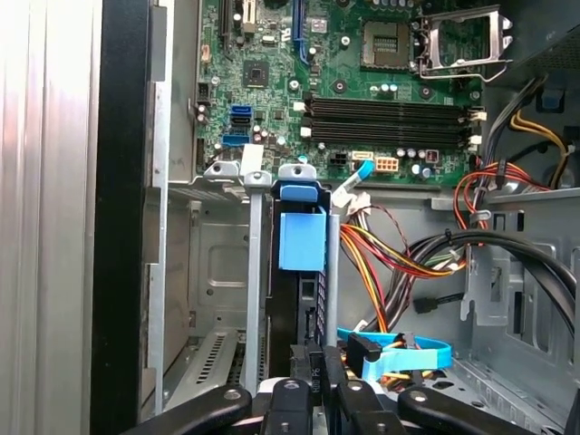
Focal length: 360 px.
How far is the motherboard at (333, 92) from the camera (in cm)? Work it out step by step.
True span ≈ 24.0 cm
Endpoints: (197, 92), (480, 92)
Apparent span = 480 - 197 = 283 px
Distance = focal length · true span / apparent span = 360 · 24.0 / 283 = 30.5 cm
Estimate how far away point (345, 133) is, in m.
0.30
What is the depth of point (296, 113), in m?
0.30
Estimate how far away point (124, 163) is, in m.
0.14
